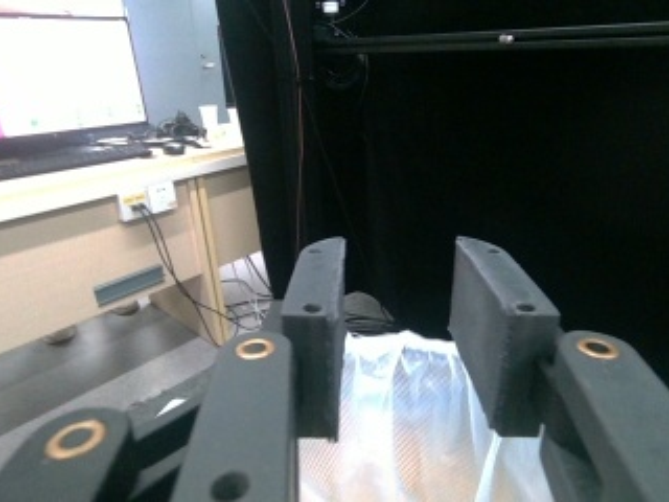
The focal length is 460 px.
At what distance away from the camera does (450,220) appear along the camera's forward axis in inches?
47.34

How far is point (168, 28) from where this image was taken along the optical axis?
4046 millimetres

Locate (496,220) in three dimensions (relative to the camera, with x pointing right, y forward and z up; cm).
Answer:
(39.9, 109.9, 7.4)

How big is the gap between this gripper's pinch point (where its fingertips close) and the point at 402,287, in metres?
1.318

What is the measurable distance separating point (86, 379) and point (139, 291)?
1.474 ft

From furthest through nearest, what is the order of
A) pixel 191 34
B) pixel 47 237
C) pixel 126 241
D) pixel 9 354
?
pixel 191 34 → pixel 9 354 → pixel 126 241 → pixel 47 237

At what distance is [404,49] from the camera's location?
1.076 meters

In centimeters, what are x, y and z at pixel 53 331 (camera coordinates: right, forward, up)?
(-80.2, 132.4, -23.0)

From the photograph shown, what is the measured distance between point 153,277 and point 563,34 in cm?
130.5

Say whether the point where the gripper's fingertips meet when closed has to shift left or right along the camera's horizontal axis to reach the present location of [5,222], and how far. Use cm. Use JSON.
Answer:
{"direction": "left", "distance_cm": 83.8}

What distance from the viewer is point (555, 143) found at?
0.934 metres

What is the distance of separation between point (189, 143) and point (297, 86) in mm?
567

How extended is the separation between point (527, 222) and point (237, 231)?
3.308 ft

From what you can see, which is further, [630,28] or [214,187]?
[214,187]

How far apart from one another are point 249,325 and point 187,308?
0.838 ft

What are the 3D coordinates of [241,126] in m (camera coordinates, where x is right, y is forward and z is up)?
(-0.249, 1.230, 0.334)

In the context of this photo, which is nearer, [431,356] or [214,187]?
[431,356]

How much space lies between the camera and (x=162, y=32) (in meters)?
4.020

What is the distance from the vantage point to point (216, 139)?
66.21 inches

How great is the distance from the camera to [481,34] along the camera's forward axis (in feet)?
3.068

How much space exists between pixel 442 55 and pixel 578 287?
623 millimetres

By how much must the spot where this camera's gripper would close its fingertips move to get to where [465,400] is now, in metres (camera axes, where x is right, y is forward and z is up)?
(0.059, 0.139, -0.077)

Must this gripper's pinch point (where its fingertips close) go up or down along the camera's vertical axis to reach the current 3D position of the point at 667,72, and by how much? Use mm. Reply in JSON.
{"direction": "up", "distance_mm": 317}

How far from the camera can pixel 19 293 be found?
1.237 meters

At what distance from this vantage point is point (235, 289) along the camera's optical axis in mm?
2094

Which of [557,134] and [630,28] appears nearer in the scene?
[630,28]

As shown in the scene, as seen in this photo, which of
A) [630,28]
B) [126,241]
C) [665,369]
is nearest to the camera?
[630,28]
